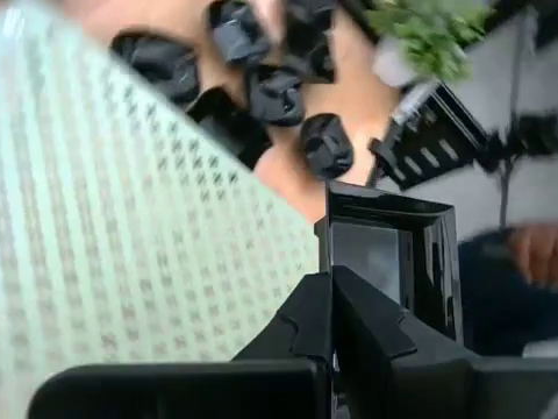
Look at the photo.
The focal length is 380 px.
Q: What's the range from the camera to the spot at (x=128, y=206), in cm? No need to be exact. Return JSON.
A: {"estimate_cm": 21}
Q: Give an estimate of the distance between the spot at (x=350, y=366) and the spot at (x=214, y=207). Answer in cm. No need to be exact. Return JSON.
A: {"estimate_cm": 17}
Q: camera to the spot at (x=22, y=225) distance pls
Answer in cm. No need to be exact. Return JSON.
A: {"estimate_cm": 18}
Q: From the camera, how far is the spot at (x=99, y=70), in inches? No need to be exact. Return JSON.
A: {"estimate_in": 9}
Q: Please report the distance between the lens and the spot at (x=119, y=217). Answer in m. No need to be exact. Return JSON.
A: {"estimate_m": 0.20}
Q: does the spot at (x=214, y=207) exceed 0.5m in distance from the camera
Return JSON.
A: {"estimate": false}
